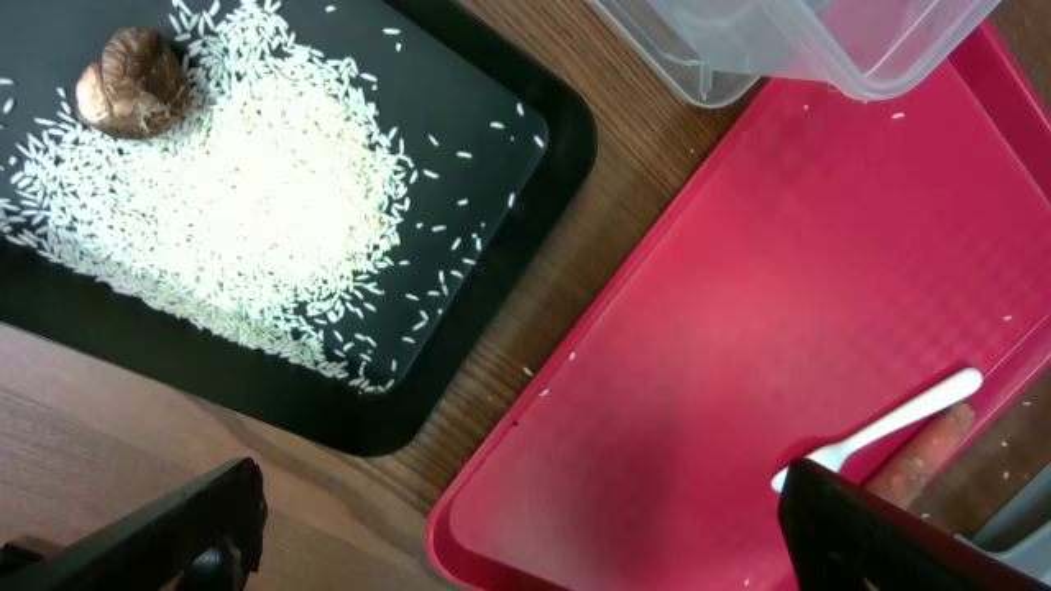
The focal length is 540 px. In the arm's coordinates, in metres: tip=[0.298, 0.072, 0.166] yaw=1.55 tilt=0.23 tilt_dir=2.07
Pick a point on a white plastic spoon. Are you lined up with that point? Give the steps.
White plastic spoon: at (961, 384)
Spot straight below the gripper: (453, 245)
Offset right in the image: about 0.336 m
Offset up in the image: about -0.108 m
Image right, in the arm's axes = (cos(yaw), sin(yaw)) = (cos(1.55), sin(1.55)) = (0.021, 1.000)
Image up, in the arm's axes = (-sin(yaw), cos(yaw)) = (-1.000, 0.021)
Move = offset right * image right + offset up * image up = 0.336 * (0.021, 1.000) + (-0.108) * (-1.000, 0.021) = (0.115, 0.334) m
New position = tip + move = (0.298, 0.072) + (0.115, 0.334) = (0.413, 0.406) m
Distance to move = sqrt(0.115^2 + 0.334^2) = 0.353 m
Lined up (within 0.02 m)? 0.353 >= 0.02, so no
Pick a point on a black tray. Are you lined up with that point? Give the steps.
Black tray: at (56, 304)
Spot straight below the gripper: (453, 245)
Offset right in the image: about -0.166 m
Offset up in the image: about -0.014 m
Image right, in the arm's axes = (cos(yaw), sin(yaw)) = (cos(1.55), sin(1.55)) = (0.021, 1.000)
Image up, in the arm's axes = (-sin(yaw), cos(yaw)) = (-1.000, 0.021)
Move = offset right * image right + offset up * image up = -0.166 * (0.021, 1.000) + (-0.014) * (-1.000, 0.021) = (0.011, -0.166) m
New position = tip + move = (0.298, 0.072) + (0.011, -0.166) = (0.309, -0.094) m
Distance to move = sqrt(0.011^2 + (-0.166)^2) = 0.166 m
Lined up (within 0.02 m)? 0.166 >= 0.02, so no
